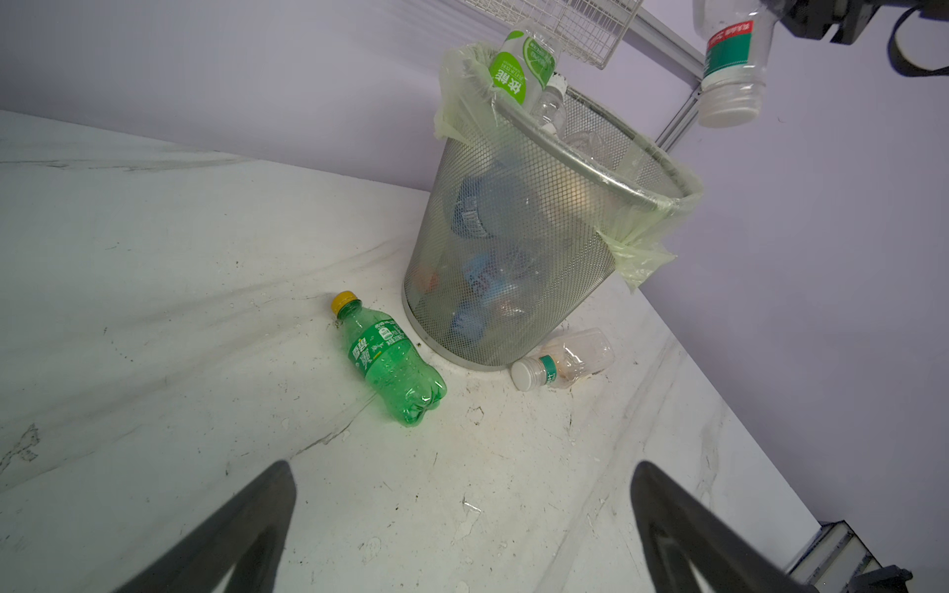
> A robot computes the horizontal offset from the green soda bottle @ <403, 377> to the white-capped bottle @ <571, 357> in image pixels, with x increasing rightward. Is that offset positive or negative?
positive
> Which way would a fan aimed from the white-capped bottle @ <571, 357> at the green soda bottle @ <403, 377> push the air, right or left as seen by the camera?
left
